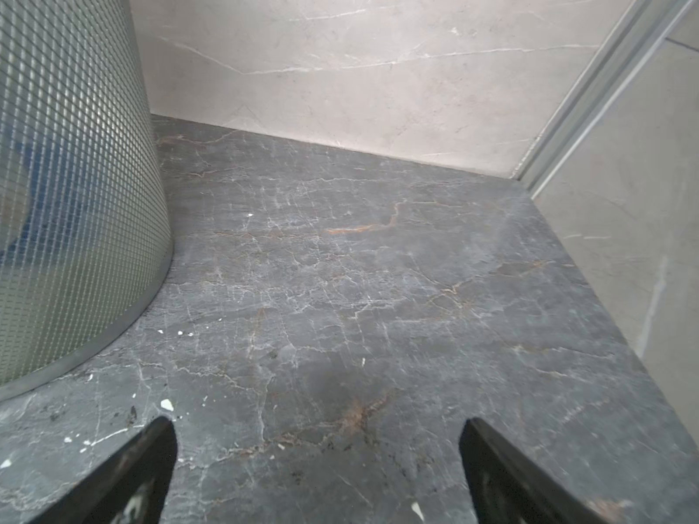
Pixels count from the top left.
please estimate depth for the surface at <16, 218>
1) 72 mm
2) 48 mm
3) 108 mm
3
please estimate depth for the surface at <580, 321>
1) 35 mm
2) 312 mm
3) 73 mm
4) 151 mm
2
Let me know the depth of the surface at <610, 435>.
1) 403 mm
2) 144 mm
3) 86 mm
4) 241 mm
4
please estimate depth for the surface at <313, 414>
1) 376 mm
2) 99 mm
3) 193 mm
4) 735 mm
3
